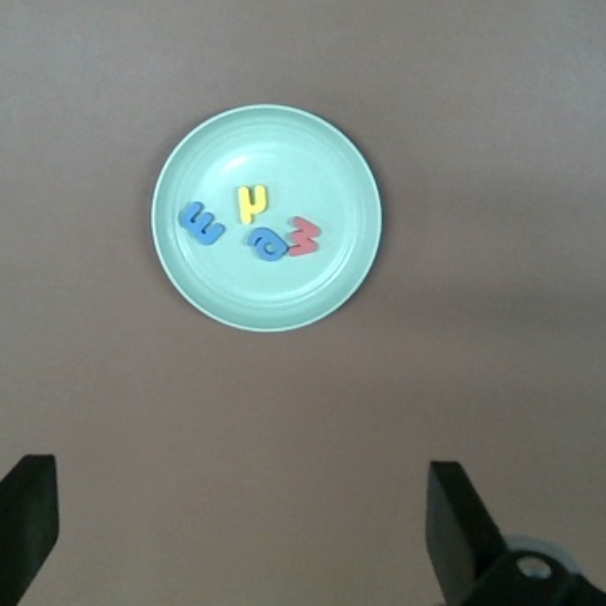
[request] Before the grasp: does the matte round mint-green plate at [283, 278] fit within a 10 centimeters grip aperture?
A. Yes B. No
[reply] B
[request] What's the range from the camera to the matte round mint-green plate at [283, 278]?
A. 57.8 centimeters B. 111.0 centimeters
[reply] A
